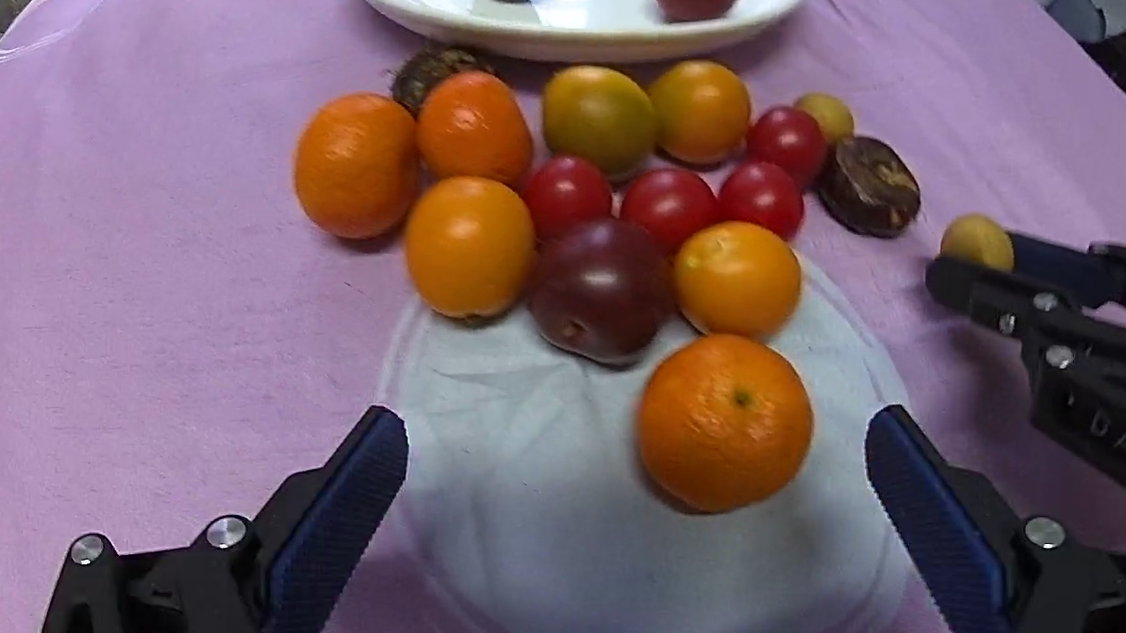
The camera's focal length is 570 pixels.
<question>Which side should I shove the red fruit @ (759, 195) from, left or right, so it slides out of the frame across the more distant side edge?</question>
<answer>right</answer>
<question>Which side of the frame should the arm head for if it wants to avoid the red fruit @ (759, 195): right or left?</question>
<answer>left</answer>
